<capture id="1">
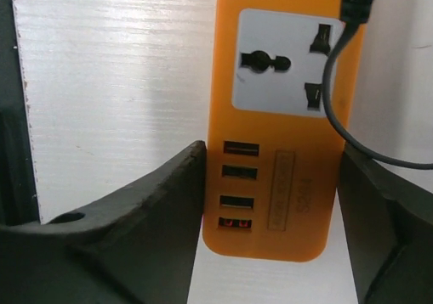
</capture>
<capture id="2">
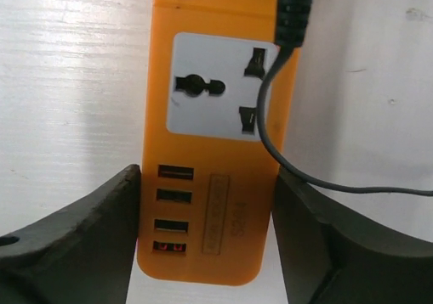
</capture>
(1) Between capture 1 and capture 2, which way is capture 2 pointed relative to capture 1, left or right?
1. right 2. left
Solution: 1
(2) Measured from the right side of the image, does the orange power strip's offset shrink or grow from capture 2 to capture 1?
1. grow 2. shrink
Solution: 2
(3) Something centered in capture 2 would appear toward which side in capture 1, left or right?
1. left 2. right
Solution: 2
